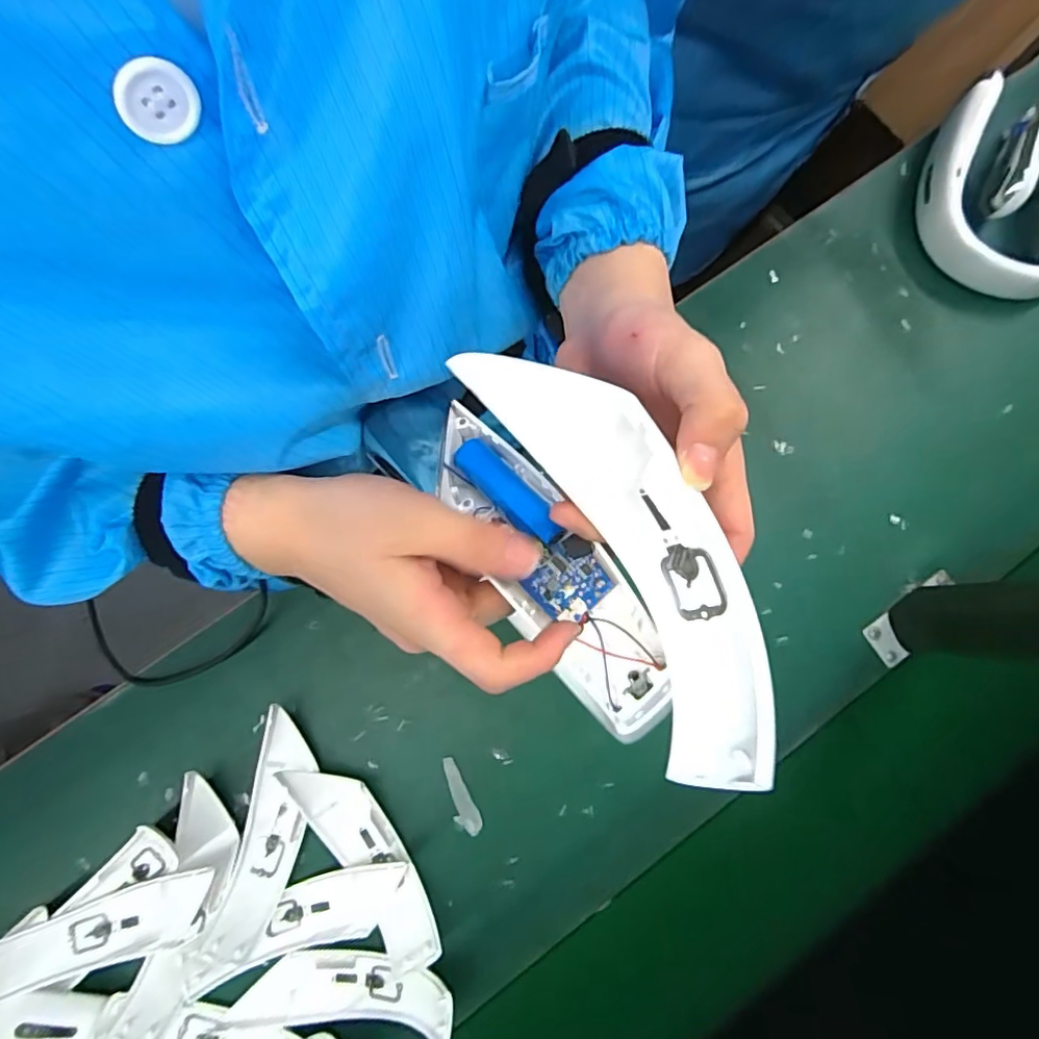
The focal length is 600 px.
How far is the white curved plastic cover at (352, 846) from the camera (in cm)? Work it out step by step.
Edge pixels: (308, 771), (430, 966)
Physical span ≈ 18.3 cm
Span in pixels = sqrt((430 - 308)^2 + (966 - 771)^2) = 230 px
Depth = focal length * physical span / span in pixels = 600 * 18.3 / 230 = 47.7 cm
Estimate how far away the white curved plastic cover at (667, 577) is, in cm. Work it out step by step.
Edge pixels: (533, 363), (763, 793)
Physical span ≈ 18.4 cm
Span in pixels = sqrt((763 - 533)^2 + (793 - 363)^2) = 488 px
Depth = focal length * physical span / span in pixels = 600 * 18.4 / 488 = 22.6 cm
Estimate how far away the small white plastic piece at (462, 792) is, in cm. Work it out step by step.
Edge pixels: (441, 760), (478, 835)
Physical span ≈ 7.0 cm
Span in pixels = sqrt((478 - 441)^2 + (835 - 760)^2) = 84 px
Depth = focal length * physical span / span in pixels = 600 * 7.0 / 84 = 50.0 cm
